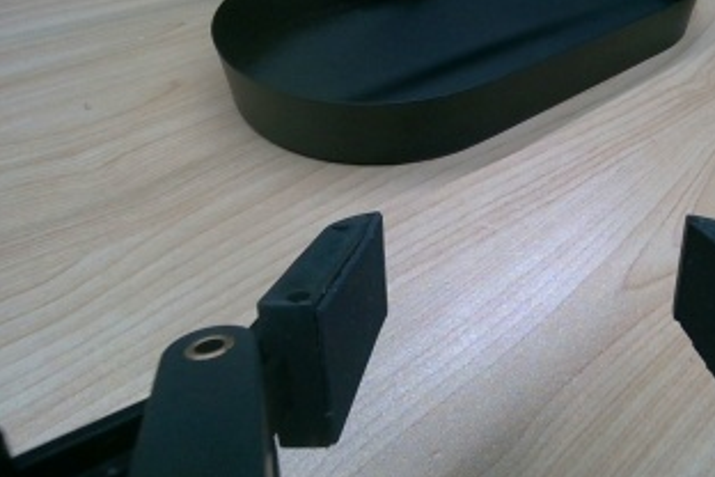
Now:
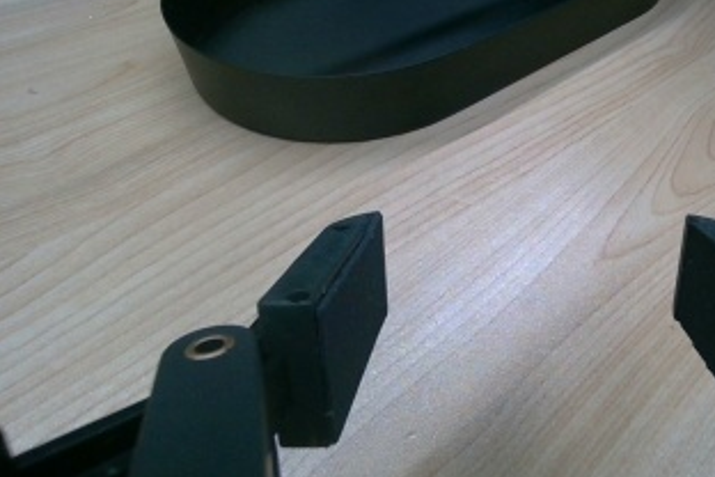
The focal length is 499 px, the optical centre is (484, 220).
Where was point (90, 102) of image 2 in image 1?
[139, 118]
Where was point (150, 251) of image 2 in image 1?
[191, 263]
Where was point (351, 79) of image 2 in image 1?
[388, 106]
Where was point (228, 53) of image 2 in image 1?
[268, 75]
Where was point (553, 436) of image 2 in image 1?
[573, 462]
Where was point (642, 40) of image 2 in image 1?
[666, 74]
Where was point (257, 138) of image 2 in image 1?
[294, 158]
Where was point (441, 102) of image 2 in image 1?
[471, 129]
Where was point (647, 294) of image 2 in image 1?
[667, 326]
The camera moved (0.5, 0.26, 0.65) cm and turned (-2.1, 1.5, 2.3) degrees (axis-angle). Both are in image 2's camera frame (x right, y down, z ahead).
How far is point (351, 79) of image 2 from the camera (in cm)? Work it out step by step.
In image 1: (388, 106)
Lens distortion: small
Without the rotation = (388, 106) rotated by (2.1, -1.5, -2.3) degrees = (369, 90)
Shift in x = 369 − 351 = 18 px
Pixels from centre = 369 − 484 = -115 px
Depth = (focal length × move right − pixels from centre × move ahead) / shift = (499 × 0.5 − (-115) × 0.65) / 18 = (249.5 − (-74.75)) / 18 = 324.25 / 18 = 18.0 cm
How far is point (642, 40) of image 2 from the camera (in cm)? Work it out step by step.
In image 1: (666, 74)
Lens distortion: small
Without the rotation = (666, 74) rotated by (2.1, -1.5, -2.3) degrees = (647, 48)
Shift in y = 48 − 40 = 8 px, too small to triangulate
Depth by eye ≈ 26.6 cm
